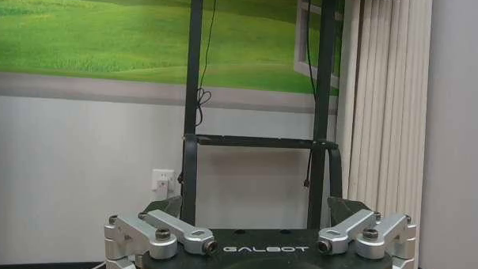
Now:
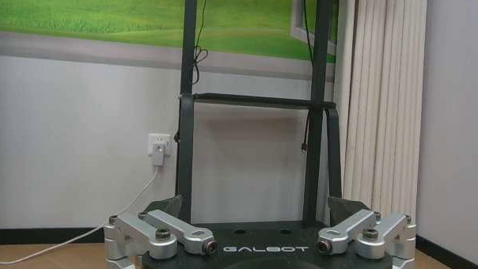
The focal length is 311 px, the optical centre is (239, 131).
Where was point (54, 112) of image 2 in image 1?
[60, 150]
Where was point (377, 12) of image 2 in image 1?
[380, 48]
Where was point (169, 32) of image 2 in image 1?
[173, 68]
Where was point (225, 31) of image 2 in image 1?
[229, 67]
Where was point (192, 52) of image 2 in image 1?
[195, 95]
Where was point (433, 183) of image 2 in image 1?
[436, 219]
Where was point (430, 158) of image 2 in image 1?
[433, 193]
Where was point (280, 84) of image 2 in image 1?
[283, 118]
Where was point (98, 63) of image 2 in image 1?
[103, 101]
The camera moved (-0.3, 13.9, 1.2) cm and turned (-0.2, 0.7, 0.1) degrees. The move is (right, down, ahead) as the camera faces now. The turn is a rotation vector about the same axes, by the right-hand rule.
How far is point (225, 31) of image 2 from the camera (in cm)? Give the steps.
In image 1: (229, 67)
Lens distortion: small
Corrected for the turn = (229, 67) rotated by (0.2, -0.7, -0.1) degrees = (225, 66)
Shift in y = 66 - 31 = 35 px
Pixels from centre = 66 - 131 = -65 px
Depth = (focal length * move down - pixels from centre * move ahead) / shift = (311 * 13.9 - (-65) * 1.2) / 35 = (4322.9 - (-78)) / 35 = 4400.9 / 35 = 125.7 cm
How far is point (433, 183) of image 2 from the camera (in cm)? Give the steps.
In image 1: (436, 219)
Lens distortion: small
Corrected for the turn = (436, 219) rotated by (0.2, -0.7, -0.1) degrees = (431, 217)
Shift in y = 217 - 183 = 34 px
Pixels from centre = 217 - 131 = 86 px
Depth = (focal length * move down - pixels from centre * move ahead) / shift = (311 * 13.9 - 86 * 1.2) / 34 = (4322.9 - 103.2) / 34 = 4219.7 / 34 = 124.1 cm
